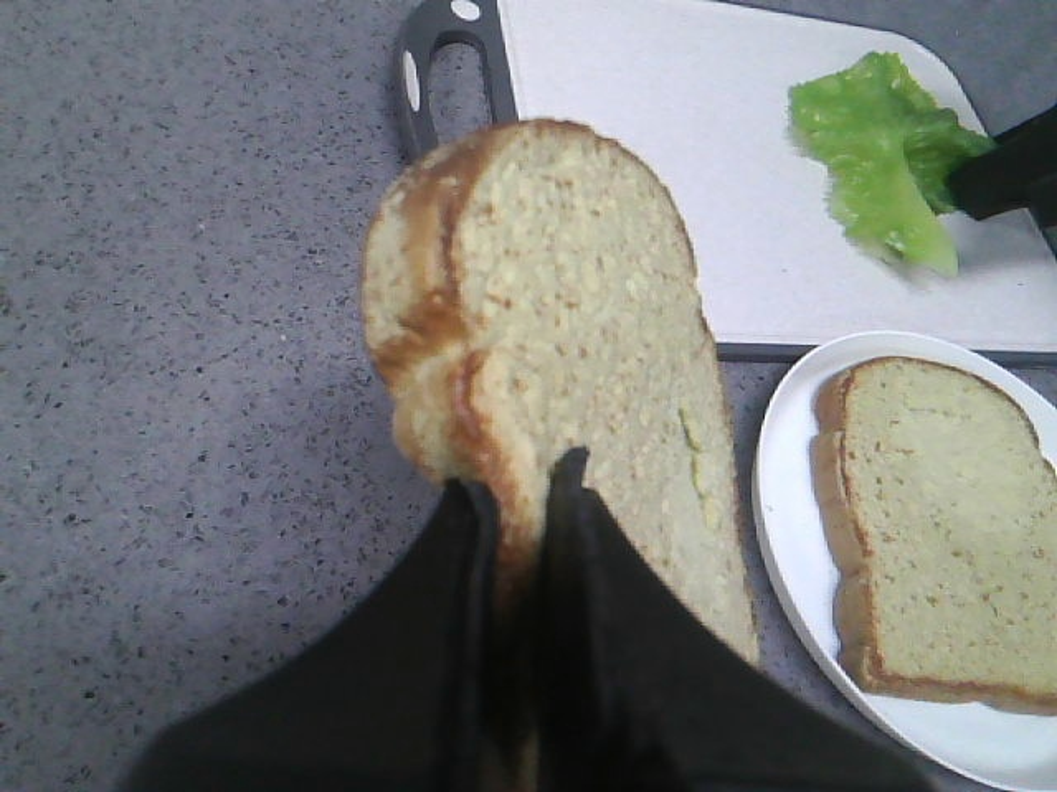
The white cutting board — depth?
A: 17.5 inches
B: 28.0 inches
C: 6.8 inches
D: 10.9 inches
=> A
